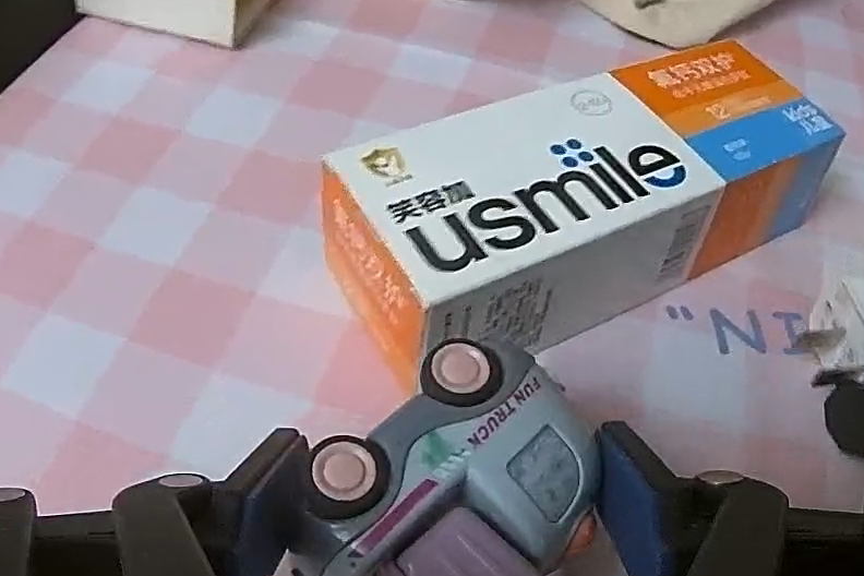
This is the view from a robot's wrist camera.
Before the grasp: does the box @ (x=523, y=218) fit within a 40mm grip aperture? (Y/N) N
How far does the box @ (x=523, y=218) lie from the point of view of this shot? approx. 18.7cm
